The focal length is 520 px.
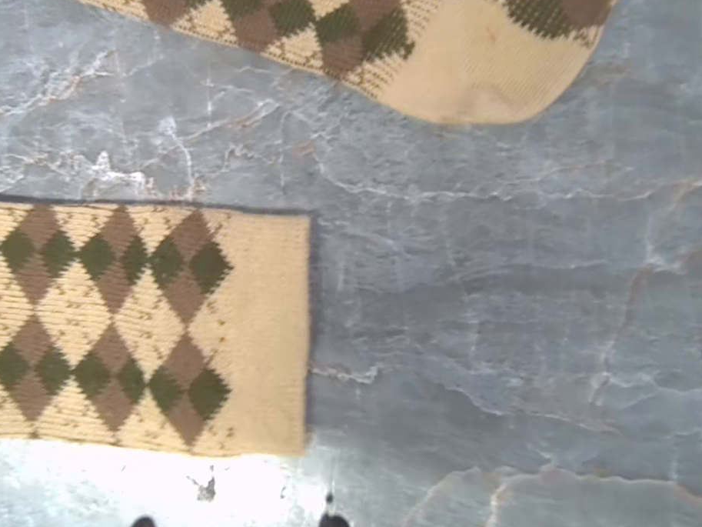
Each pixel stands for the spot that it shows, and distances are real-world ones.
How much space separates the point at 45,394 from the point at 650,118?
0.207 m

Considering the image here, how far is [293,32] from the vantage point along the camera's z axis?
6.44 inches

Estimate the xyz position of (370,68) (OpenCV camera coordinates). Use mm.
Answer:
(4, -56, 165)

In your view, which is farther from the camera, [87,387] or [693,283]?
[693,283]

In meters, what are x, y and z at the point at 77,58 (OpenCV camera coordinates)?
(-0.093, -0.065, 0.159)

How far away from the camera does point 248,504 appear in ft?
0.546

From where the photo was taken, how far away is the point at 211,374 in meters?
0.164

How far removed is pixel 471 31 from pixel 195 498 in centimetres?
15.9

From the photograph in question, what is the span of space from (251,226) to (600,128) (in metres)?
0.109

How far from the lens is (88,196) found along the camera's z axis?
16.0 centimetres

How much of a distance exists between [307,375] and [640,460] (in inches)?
3.98

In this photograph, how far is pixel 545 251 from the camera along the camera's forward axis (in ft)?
0.577

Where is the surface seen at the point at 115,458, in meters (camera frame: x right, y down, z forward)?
(-0.079, 0.061, 0.161)

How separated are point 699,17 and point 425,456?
0.482ft

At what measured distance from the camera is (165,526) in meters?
0.163

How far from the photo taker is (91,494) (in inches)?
6.32

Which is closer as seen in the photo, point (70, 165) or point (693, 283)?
point (70, 165)

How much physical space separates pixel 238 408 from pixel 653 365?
0.125m

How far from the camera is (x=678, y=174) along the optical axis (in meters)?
0.180

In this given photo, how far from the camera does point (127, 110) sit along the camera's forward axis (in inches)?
6.35
